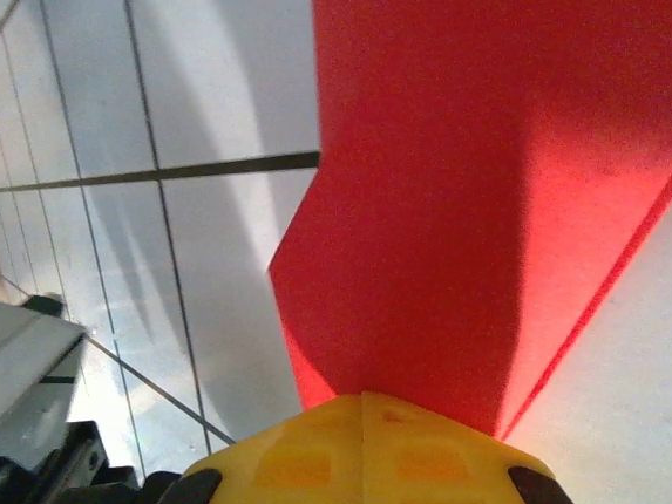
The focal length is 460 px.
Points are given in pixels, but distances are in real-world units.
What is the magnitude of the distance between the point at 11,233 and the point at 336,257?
47.0cm

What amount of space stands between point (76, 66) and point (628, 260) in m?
0.230

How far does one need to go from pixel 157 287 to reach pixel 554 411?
0.162 meters

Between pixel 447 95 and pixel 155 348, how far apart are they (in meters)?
0.189

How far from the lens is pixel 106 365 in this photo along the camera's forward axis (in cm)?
28.7

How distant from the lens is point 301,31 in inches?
3.87

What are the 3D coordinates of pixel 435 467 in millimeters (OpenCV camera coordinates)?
(14, 30, 65)

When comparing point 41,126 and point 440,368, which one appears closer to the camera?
point 440,368

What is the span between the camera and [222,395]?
0.170 meters

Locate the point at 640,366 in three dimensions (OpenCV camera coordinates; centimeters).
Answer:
(4.3, 1.6, 6.4)

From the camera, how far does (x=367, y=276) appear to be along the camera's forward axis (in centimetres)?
8.5

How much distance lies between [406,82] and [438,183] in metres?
0.016

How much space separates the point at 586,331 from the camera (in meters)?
0.068

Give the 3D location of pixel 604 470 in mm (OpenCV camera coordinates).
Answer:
(42, 34, 71)

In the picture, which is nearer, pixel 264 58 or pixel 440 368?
pixel 440 368

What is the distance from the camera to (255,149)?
4.76 inches

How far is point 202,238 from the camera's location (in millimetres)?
154

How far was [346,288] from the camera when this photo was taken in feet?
0.292

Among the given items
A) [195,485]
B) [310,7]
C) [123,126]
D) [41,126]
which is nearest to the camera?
[195,485]

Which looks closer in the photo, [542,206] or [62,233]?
[542,206]

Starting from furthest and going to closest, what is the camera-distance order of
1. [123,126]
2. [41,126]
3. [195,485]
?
[41,126], [123,126], [195,485]

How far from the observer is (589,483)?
0.073 metres

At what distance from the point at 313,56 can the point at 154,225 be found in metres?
0.112
